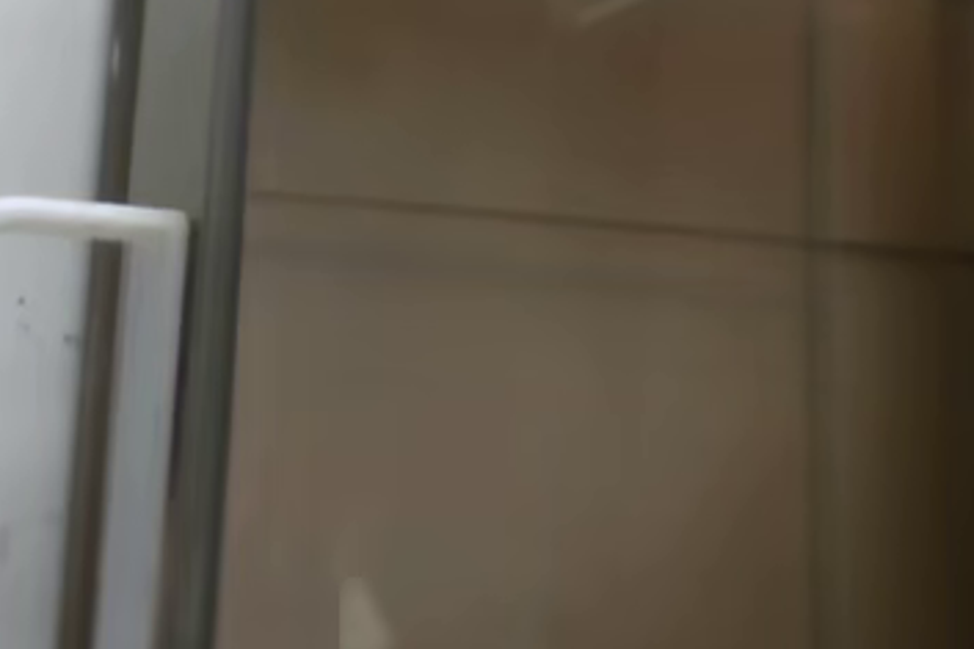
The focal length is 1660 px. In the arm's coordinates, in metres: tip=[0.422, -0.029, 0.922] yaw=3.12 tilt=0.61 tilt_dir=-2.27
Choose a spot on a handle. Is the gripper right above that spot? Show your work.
Handle: pixel (9, 426)
Where the gripper would land: (190, 476)
Error right in the image ≈ -0.014 m
Error up in the image ≈ 0.004 m
Image right, in the arm's axes = (cos(yaw), sin(yaw)) = (cos(3.12), sin(3.12)) = (-1.000, 0.022)
Image up, in the arm's axes = (-sin(yaw), cos(yaw)) = (-0.022, -1.000)
Move = error right * image right + error up * image up = -0.014 * (-1.000, 0.022) + 0.004 * (-0.022, -1.000) = (0.014, -0.004) m
New position = tip + move = (0.422, -0.029) + (0.014, -0.004) = (0.436, -0.033) m
Length of the move = sqrt(0.014^2 + (-0.004)^2) = 0.015 m
Lined up (within 0.02 m)? 0.015 < 0.02, so yes
